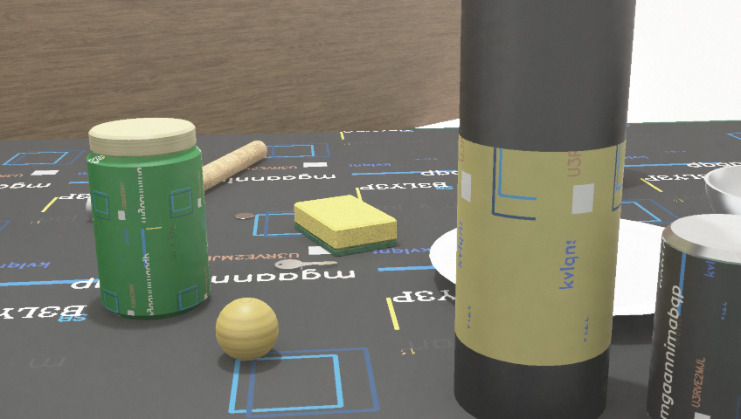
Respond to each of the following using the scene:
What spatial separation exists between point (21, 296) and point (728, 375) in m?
0.502

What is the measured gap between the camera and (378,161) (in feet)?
3.556

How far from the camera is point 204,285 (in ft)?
2.084

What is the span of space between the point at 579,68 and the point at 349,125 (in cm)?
444.2

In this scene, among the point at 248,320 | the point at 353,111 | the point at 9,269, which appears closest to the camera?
the point at 248,320

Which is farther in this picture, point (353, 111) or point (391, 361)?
point (353, 111)

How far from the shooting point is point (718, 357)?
428mm

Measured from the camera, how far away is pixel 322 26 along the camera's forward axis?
4.552m

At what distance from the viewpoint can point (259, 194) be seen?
94.2cm

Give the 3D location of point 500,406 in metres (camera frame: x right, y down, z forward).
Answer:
(0.070, 0.107, 0.470)

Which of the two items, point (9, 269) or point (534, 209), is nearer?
point (534, 209)

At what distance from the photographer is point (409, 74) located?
5098 millimetres

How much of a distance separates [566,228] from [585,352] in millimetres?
73

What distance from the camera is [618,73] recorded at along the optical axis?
1.395ft

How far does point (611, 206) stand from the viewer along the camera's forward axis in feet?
1.462

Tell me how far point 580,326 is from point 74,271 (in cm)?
43.9

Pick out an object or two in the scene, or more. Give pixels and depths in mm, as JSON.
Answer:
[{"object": "ball", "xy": [246, 329], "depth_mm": 534}, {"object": "jar", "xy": [148, 217], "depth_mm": 592}]

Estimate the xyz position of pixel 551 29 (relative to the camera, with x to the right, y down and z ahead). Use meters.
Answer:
(0.085, -0.085, 0.408)
